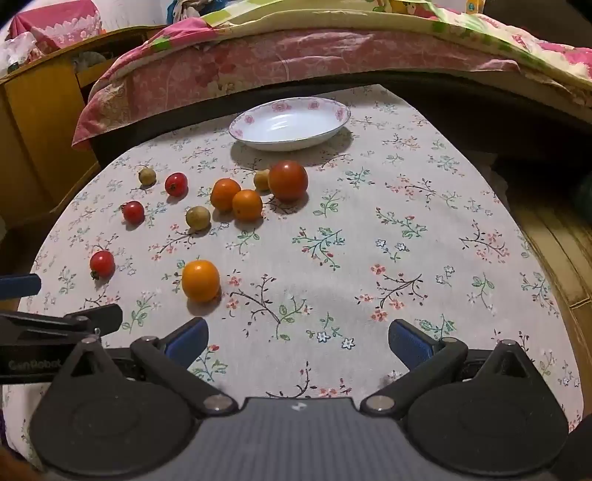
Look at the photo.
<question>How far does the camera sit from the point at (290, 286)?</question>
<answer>22.2 cm.</answer>
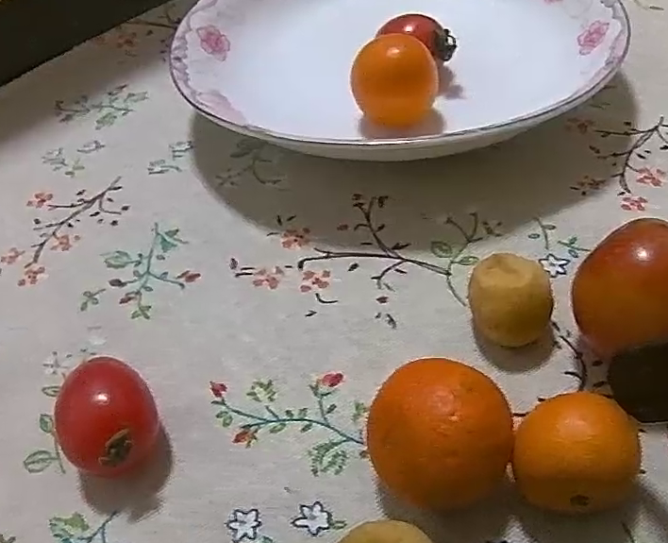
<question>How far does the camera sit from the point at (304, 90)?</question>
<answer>29.1 cm.</answer>
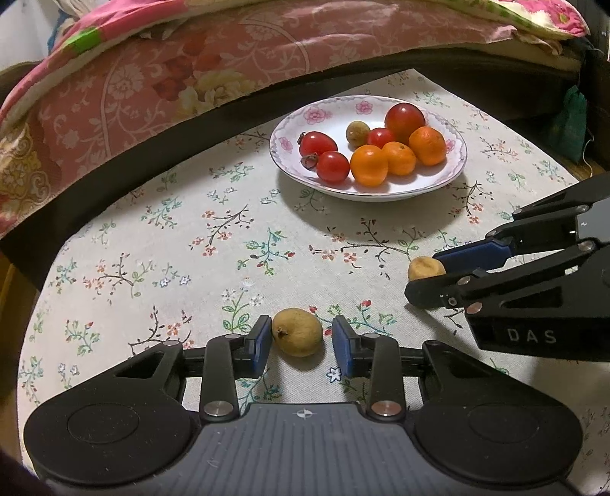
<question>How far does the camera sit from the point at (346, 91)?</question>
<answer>32.5 cm.</answer>
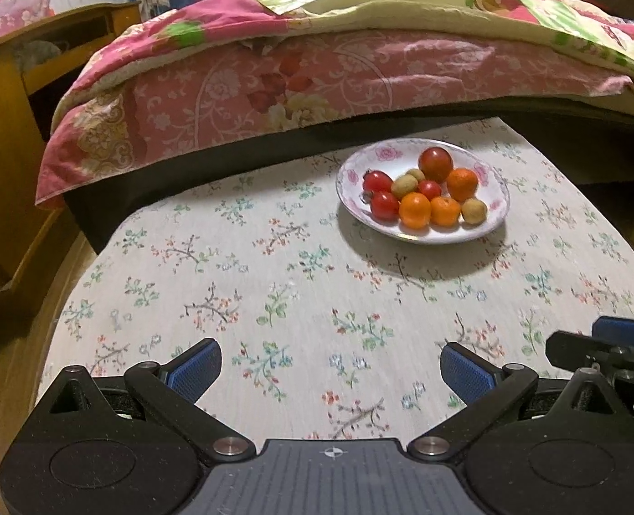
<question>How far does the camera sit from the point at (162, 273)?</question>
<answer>32.8 cm.</answer>
